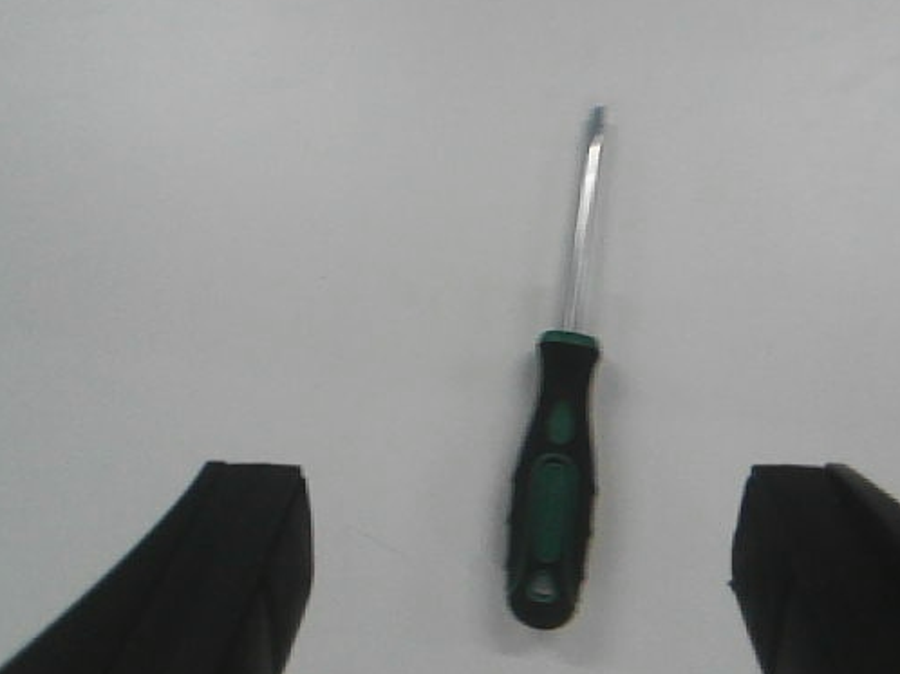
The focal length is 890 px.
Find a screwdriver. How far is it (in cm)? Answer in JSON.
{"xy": [553, 483], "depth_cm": 33.2}
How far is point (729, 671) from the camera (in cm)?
34.1
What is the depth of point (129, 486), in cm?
36.6
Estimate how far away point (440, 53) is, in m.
0.407
